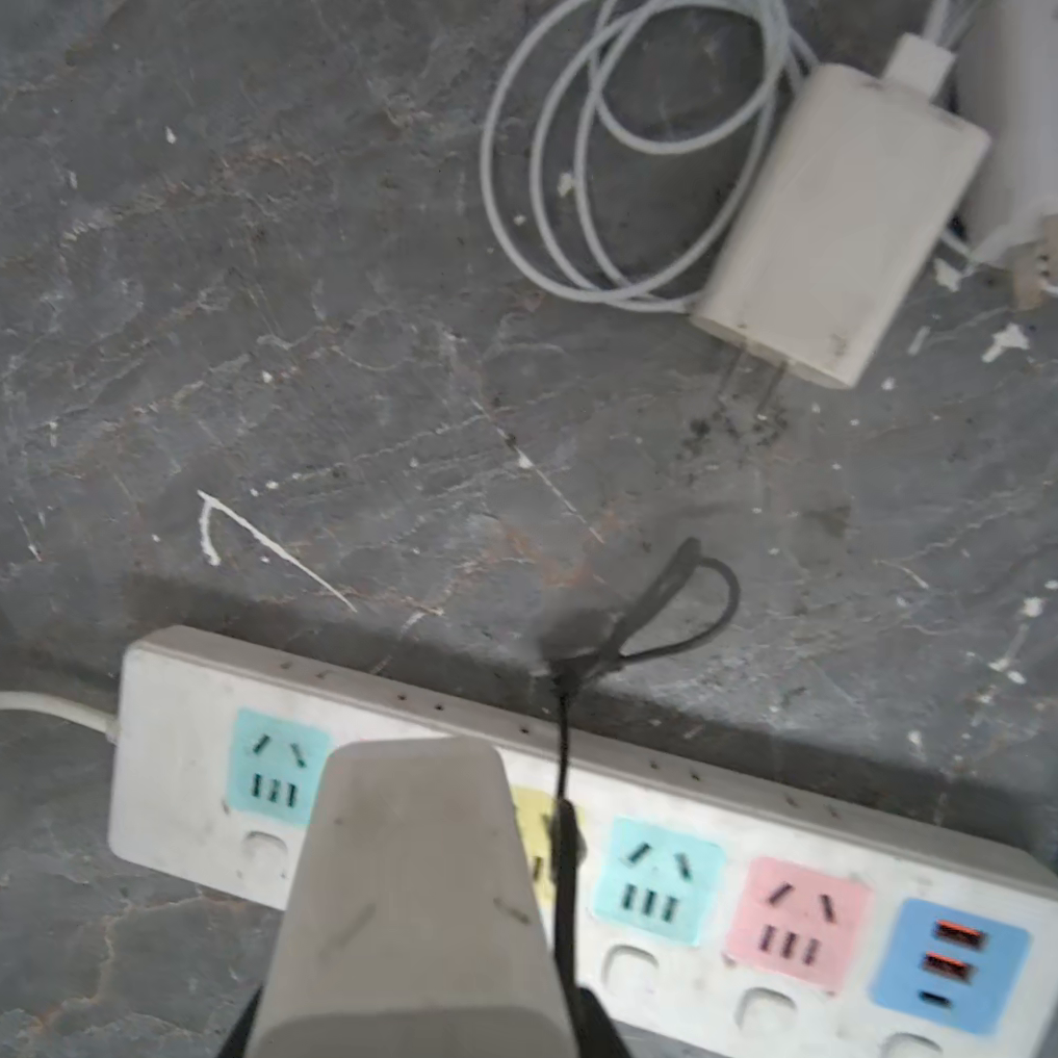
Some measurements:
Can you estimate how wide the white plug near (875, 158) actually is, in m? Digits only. 0.046
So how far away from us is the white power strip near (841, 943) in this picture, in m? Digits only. 0.206
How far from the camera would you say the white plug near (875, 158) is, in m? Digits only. 0.174
